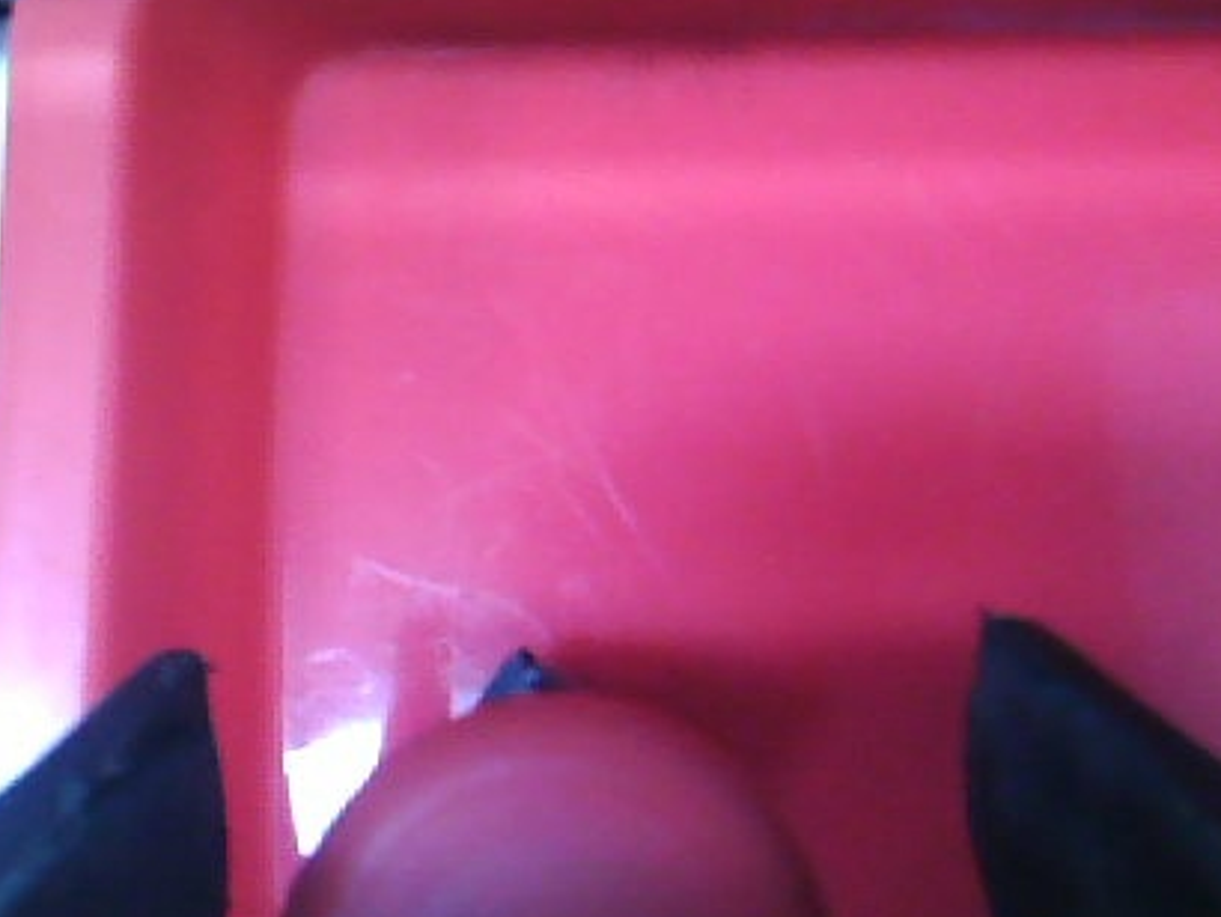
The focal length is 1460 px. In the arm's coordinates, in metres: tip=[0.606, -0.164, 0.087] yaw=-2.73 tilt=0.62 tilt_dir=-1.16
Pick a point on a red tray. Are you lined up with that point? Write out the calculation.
Red tray: at (686, 293)
Spot straight below the gripper: (617, 752)
Offset right in the picture: about 0.010 m
Offset up in the picture: about 0.056 m
Picture right, in the arm's axes = (cos(yaw), sin(yaw)) = (cos(-2.73), sin(-2.73)) = (-0.916, -0.400)
Picture up, in the arm's axes = (-sin(yaw), cos(yaw)) = (0.400, -0.916)
Move = offset right * picture right + offset up * picture up = 0.010 * (-0.916, -0.400) + 0.056 * (0.400, -0.916) = (0.013, -0.055) m
New position = tip + move = (0.606, -0.164) + (0.013, -0.055) = (0.619, -0.219) m
Length of the move = sqrt(0.013^2 + (-0.055)^2) = 0.057 m
Lined up (within 0.02 m)? 0.057 >= 0.02, so no
